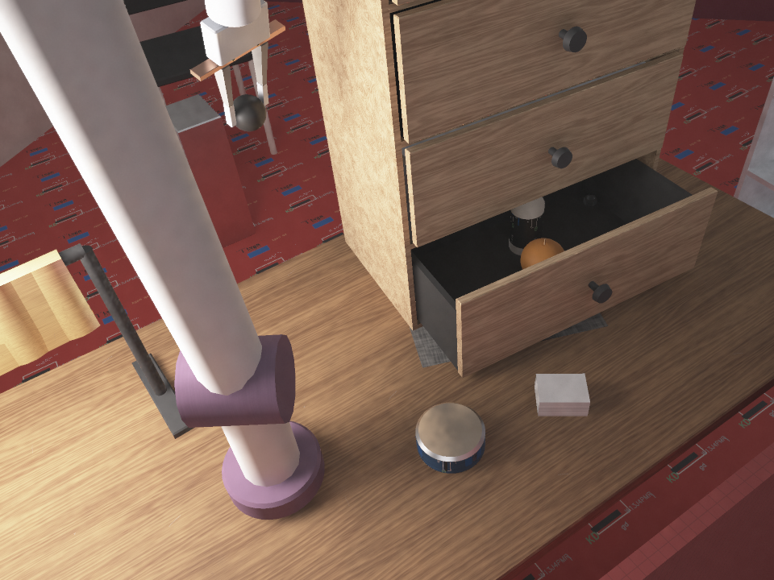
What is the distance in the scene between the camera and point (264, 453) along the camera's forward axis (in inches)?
28.17

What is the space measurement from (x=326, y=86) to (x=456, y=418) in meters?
0.475

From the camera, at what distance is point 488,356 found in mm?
875

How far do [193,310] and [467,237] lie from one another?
62.8 cm

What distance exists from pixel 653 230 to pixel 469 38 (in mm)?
376

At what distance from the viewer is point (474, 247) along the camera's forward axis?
1064mm

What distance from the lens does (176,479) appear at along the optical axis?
818 millimetres

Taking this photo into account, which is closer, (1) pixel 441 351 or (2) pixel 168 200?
(2) pixel 168 200

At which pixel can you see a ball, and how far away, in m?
[249,113], 0.756 m

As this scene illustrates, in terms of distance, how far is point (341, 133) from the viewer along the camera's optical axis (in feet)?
2.982

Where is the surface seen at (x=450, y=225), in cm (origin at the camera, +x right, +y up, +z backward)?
(8.2, 8.3, -84.7)

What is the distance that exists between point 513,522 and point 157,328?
0.606 m

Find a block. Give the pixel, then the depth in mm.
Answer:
(562, 395), 821 mm

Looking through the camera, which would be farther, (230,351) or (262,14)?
(262,14)

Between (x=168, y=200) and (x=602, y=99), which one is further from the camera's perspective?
(x=602, y=99)

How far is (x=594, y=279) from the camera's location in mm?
881

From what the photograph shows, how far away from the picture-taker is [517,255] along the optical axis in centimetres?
104.1

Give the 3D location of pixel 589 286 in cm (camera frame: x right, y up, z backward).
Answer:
(27.3, 0.5, -87.9)

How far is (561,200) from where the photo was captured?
1131 millimetres
